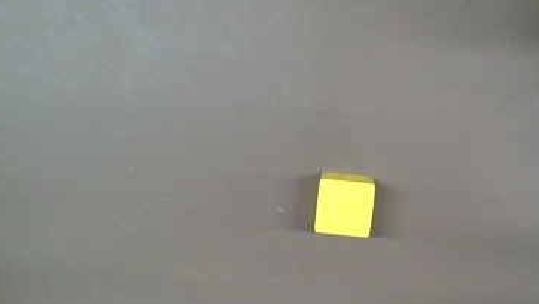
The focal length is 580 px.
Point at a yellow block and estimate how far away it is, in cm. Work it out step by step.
Position in the image: (347, 194)
Edges: (342, 234), (348, 175)
Size in pixels = √((348 - 342)² + (234 - 175)²) = 59 px
True size ≈ 5.3 cm
Depth = focal length · true size / size in pixels = 580 · 5.3 / 59 = 52.1 cm
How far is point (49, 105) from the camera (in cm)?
55.1
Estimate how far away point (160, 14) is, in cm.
53.7
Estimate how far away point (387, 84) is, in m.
0.543
